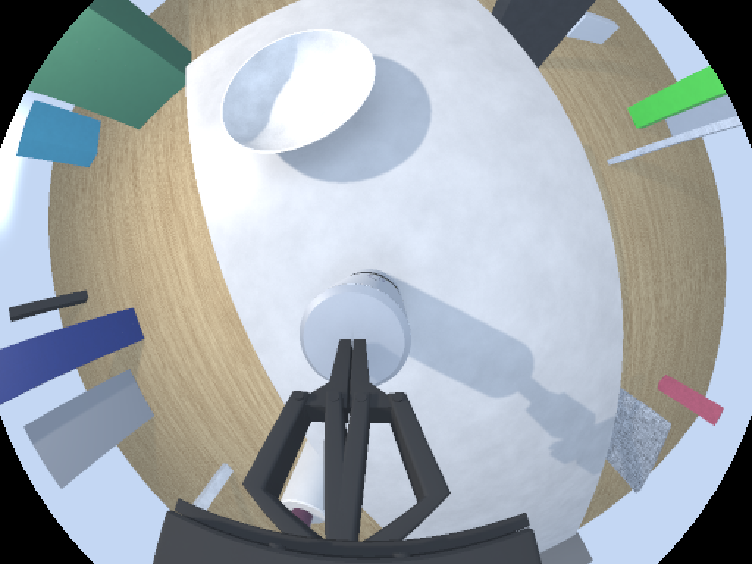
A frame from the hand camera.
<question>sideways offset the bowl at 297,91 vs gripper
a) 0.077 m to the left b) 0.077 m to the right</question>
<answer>a</answer>
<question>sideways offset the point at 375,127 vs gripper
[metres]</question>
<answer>0.016 m to the right</answer>
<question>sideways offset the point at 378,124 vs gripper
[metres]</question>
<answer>0.019 m to the right</answer>
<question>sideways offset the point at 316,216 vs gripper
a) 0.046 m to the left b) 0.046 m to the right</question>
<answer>a</answer>
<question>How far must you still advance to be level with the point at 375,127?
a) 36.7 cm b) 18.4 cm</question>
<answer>b</answer>
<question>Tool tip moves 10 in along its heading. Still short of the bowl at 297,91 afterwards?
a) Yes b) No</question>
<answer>b</answer>
